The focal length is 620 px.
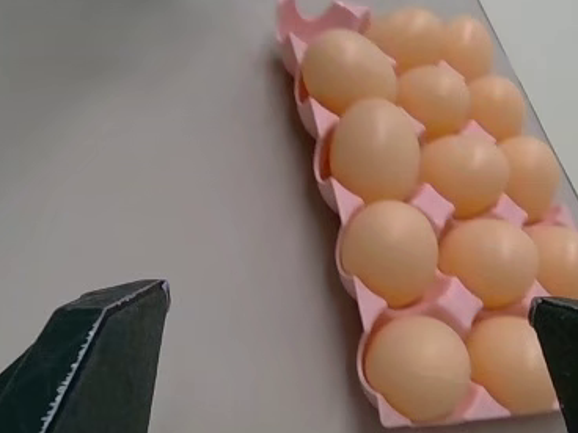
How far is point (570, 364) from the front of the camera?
89 mm

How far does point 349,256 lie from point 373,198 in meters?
0.031

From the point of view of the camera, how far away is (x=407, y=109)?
0.299 m

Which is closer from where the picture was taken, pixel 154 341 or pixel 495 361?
pixel 154 341

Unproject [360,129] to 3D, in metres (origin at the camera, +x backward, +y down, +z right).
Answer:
(-0.263, -0.036, 0.030)

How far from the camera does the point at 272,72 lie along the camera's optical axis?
33.2 centimetres

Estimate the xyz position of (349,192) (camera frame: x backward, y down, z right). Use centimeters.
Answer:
(-25.9, -1.0, 2.5)

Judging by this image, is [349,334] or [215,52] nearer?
[349,334]

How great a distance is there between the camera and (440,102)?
297mm

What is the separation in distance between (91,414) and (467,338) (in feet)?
0.663

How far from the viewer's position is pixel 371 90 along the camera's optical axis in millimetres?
282

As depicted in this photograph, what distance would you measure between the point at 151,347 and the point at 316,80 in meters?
0.204

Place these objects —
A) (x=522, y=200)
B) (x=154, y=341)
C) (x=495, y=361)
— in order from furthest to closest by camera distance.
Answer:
(x=522, y=200), (x=495, y=361), (x=154, y=341)

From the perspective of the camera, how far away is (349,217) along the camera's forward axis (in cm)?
25.1

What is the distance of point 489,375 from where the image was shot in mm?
232

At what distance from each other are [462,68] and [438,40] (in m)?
0.021

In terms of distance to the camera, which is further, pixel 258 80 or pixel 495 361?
pixel 258 80

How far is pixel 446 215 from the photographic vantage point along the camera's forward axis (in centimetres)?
26.9

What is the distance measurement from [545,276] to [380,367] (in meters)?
0.100

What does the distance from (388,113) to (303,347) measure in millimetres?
105

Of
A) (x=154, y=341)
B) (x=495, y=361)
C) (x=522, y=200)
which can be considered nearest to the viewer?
(x=154, y=341)

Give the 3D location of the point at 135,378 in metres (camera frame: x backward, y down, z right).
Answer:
(-0.086, 0.023, -0.021)

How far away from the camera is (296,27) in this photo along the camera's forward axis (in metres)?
0.334
